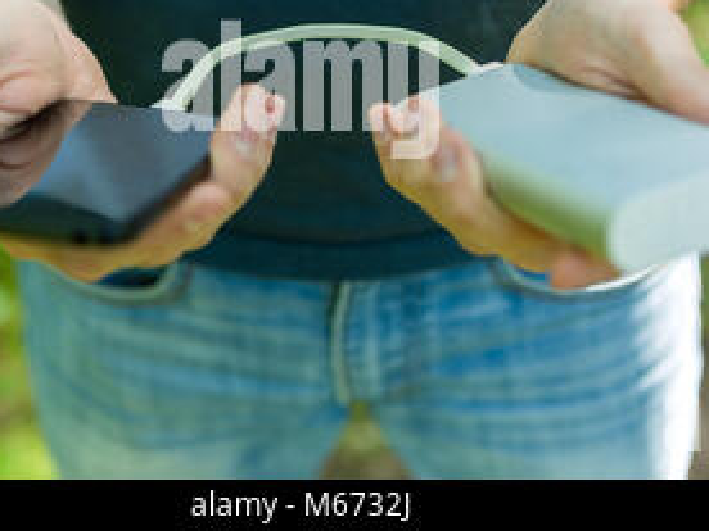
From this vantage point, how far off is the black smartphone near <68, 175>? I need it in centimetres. It's 69.7 centimetres away.
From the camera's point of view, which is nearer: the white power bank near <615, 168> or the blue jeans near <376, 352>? the white power bank
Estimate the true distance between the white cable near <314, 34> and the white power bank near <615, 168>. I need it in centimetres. I get 18.4 centimetres.
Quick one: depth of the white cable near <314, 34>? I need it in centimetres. Estimated at 79.2 centimetres.
